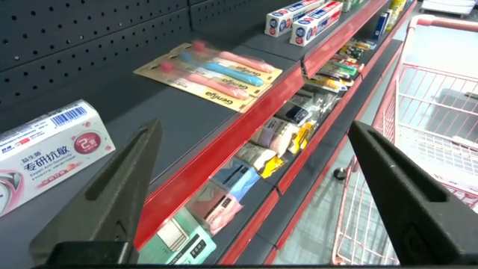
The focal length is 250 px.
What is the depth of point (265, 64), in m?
0.45
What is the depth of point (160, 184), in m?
0.27
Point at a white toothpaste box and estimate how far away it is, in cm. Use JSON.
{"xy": [60, 142], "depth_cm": 25.9}
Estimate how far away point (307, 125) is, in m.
0.88
